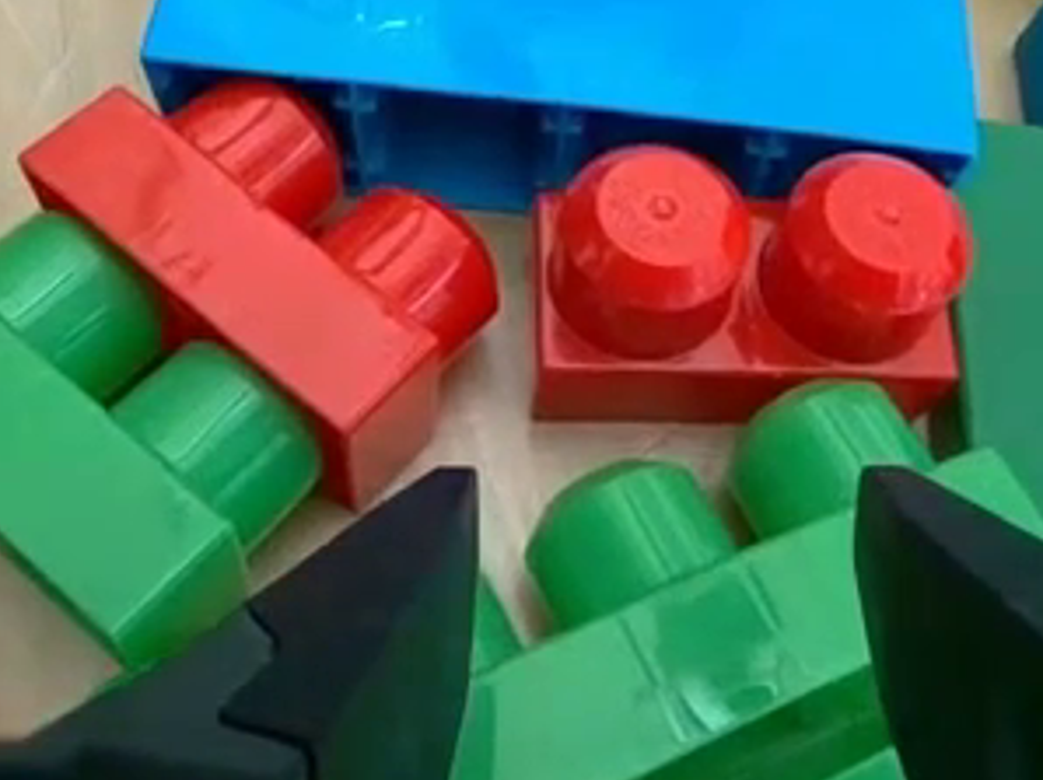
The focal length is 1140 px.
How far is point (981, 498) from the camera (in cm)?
14.6
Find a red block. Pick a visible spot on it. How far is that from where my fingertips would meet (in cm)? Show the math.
Where the fingertips would meet: pixel (674, 511), depth: about 10.9 cm
Red block: pixel (719, 302), depth: about 15.8 cm
Forward = object depth - fingertip depth = 15.8 - 10.9 = 4.9 cm
Right of the fingertips: about 1.1 cm
Down from the fingertips: about -2.1 cm
Total distance = sqrt(forward^2 + right^2 + down^2) = sqrt(4.9^2 + 1.1^2 + (-2.1)^2) = 5.4 cm
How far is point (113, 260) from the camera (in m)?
0.158
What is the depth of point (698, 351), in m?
0.165
